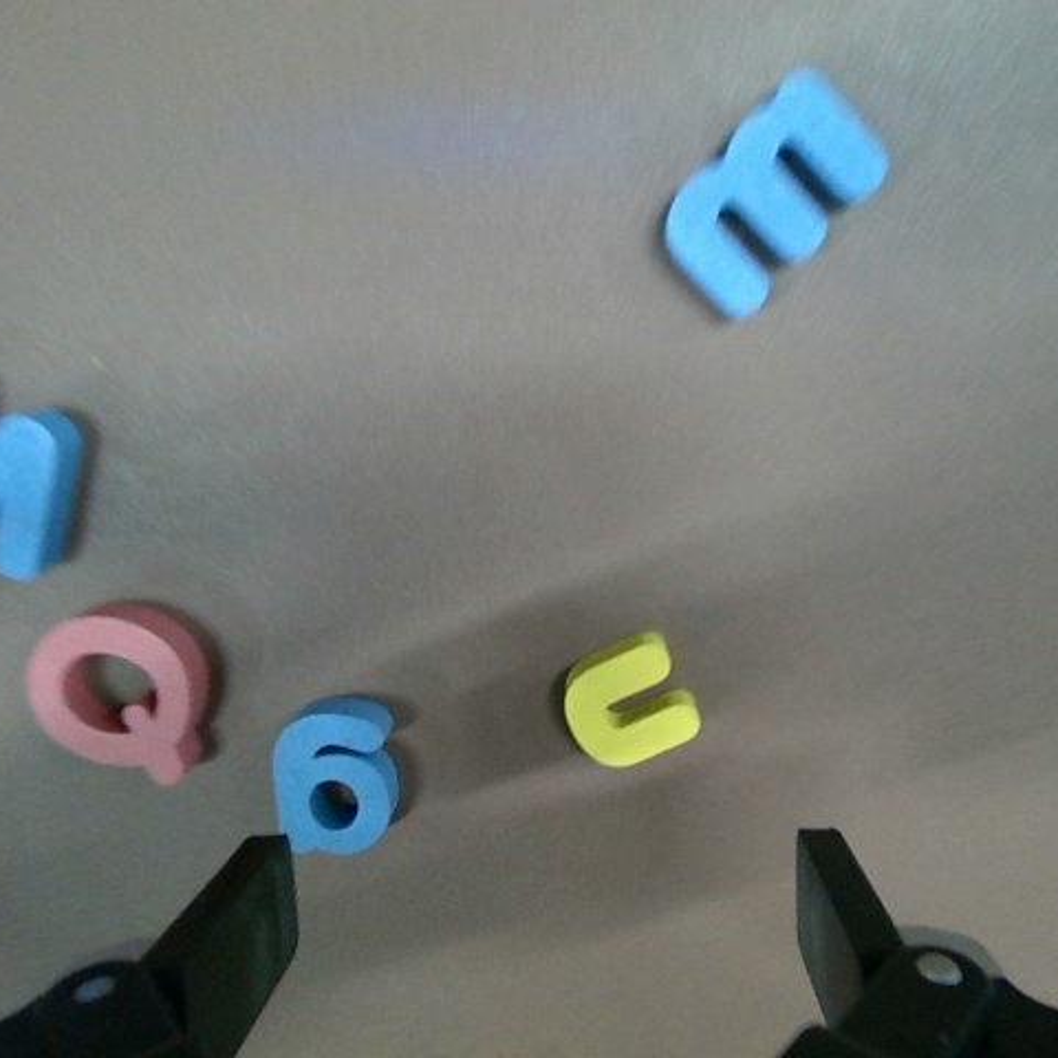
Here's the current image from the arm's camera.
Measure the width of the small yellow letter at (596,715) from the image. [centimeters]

2.2cm wide.

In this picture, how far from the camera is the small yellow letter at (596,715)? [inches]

Somewhere near 6.7in.

